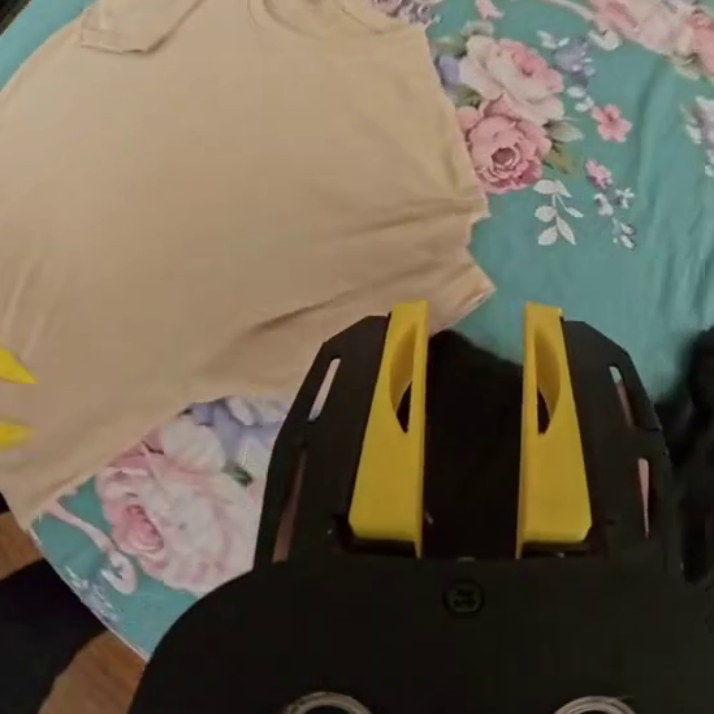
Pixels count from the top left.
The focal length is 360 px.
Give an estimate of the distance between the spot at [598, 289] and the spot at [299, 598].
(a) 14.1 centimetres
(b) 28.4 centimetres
(b)
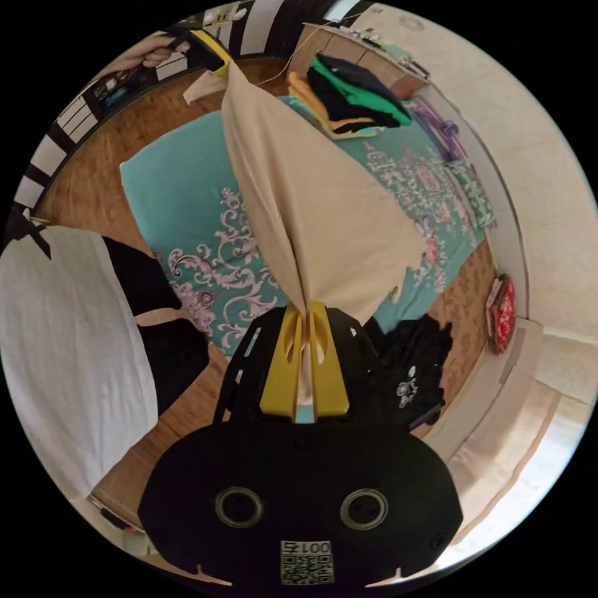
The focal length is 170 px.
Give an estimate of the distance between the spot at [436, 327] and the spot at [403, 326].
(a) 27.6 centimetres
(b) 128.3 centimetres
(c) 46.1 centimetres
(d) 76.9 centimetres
(a)
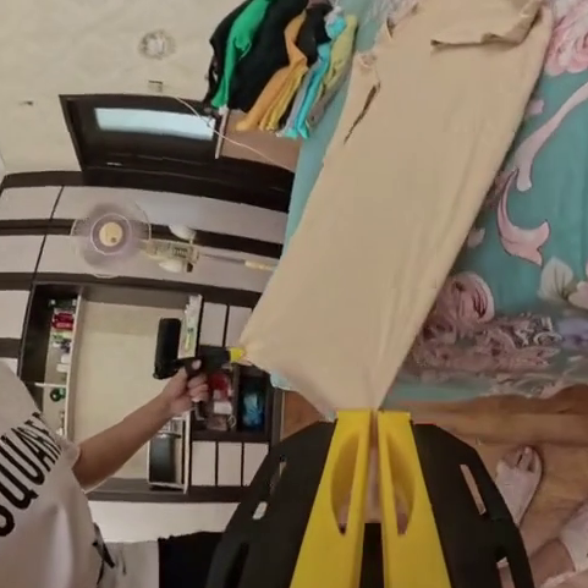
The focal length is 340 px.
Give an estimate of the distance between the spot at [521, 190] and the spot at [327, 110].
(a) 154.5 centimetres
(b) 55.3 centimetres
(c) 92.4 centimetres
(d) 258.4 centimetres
(c)
